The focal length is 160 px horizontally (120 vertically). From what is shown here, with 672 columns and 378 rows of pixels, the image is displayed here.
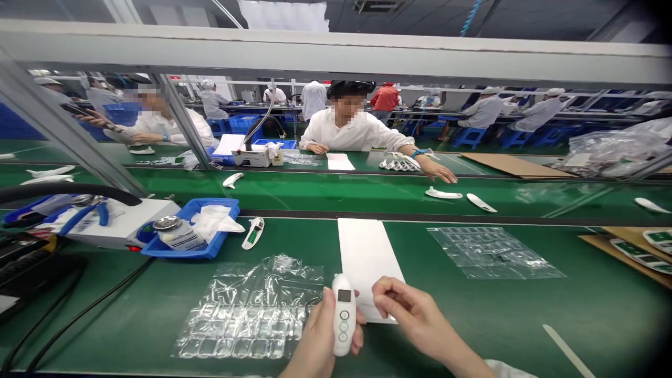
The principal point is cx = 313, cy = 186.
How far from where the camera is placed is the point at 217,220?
44.2 centimetres

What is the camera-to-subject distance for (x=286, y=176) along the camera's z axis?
96.0 cm

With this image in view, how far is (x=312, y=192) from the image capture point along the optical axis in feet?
3.414

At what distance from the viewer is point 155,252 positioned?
1.138ft

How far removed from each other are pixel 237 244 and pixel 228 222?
2.99 inches

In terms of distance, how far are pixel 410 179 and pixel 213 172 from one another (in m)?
0.991

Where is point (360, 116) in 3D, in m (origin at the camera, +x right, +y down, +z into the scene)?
(0.264, -0.522, 0.921)

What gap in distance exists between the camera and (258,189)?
0.949 metres

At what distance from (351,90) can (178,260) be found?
3.123ft

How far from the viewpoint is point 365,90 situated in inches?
27.45

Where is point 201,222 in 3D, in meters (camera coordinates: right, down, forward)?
(-0.307, 0.131, 0.449)

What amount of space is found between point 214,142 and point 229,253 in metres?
0.840

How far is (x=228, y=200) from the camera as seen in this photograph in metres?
0.491

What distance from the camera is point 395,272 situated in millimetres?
361

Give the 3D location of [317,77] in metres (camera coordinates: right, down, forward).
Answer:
(0.063, -2.337, 2.643)

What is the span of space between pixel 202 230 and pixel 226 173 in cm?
47.9

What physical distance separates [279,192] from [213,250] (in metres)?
0.630

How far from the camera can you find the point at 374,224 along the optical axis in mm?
488
